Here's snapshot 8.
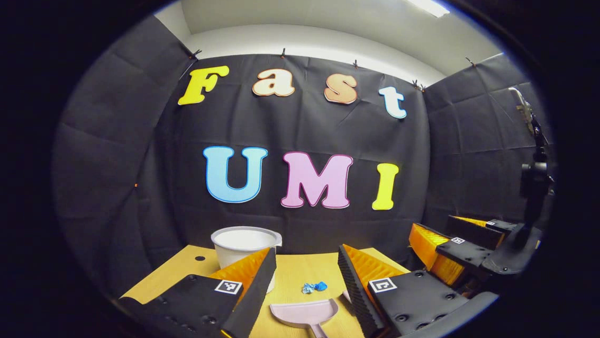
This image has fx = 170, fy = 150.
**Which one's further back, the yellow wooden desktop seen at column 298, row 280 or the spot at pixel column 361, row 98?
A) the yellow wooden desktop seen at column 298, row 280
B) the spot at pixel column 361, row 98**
B)

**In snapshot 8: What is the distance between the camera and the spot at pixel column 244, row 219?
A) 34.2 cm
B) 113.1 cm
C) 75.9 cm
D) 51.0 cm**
C)

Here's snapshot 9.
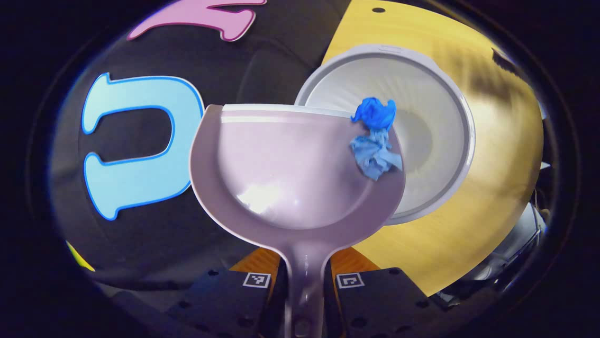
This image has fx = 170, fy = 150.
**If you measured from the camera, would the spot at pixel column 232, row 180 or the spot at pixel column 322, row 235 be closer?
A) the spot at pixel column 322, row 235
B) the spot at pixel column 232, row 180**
A)

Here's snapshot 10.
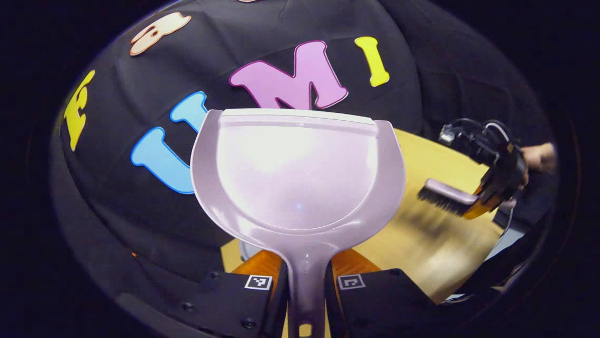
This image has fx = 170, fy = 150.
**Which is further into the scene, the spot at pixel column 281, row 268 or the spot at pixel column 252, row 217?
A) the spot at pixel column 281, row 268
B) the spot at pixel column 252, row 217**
B)

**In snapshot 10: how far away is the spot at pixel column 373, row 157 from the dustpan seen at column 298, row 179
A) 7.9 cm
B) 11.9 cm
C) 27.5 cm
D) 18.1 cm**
A)

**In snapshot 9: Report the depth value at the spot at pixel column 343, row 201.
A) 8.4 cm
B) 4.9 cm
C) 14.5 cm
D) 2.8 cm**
C)

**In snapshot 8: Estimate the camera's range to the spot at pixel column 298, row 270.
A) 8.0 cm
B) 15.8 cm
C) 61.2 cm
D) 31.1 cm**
C)

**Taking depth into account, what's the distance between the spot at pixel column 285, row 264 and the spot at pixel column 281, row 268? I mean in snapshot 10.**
0.5 cm

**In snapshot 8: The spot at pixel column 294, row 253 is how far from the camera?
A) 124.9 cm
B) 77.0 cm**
B)

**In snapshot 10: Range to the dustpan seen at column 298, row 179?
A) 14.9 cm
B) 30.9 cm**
A)

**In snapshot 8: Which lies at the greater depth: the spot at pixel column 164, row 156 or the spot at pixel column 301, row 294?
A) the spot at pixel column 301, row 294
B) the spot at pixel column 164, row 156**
B)

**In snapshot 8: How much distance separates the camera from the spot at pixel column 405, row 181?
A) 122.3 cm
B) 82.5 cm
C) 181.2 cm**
B)

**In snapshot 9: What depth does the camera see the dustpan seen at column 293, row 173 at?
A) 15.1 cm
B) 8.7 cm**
A)

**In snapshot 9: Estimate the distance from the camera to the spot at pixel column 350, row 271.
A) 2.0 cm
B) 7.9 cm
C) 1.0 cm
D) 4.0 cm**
B)

